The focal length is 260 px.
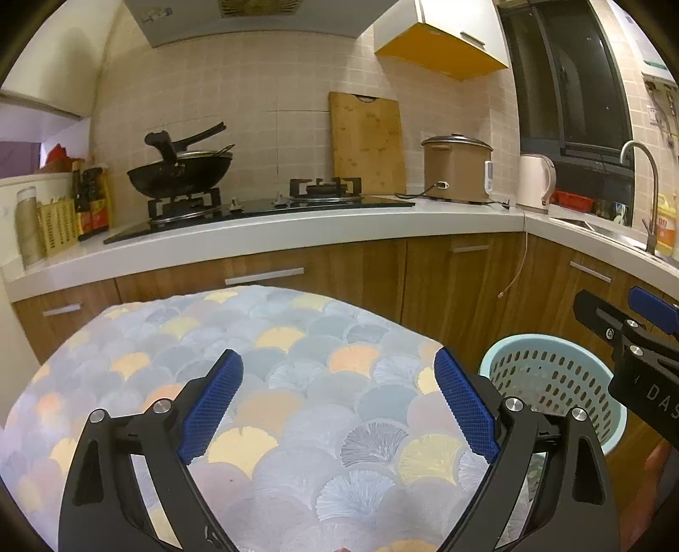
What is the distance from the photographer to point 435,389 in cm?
22.4

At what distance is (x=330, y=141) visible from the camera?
935 mm

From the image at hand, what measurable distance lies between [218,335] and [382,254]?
13.77 inches

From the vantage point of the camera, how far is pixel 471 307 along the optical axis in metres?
0.697

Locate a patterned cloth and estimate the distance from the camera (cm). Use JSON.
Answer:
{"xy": [297, 340], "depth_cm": 29.7}

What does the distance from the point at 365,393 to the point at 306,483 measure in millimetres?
102

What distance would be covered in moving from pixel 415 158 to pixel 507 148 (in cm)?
53.0

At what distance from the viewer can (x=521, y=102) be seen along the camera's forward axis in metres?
0.973

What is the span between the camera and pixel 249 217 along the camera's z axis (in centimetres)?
47.6

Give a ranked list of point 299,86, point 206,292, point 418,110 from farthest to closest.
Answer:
1. point 418,110
2. point 299,86
3. point 206,292

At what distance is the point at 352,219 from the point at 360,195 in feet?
1.009

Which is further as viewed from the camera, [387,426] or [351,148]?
[351,148]

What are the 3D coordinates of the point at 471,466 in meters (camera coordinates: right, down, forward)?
(0.100, 0.140, 0.142)

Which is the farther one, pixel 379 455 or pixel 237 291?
pixel 237 291

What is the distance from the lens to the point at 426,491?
5.08 inches

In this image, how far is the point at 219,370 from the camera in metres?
0.093

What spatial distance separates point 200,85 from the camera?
0.676 metres

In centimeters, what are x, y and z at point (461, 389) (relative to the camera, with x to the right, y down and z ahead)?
(4.6, 4.1, 8.6)
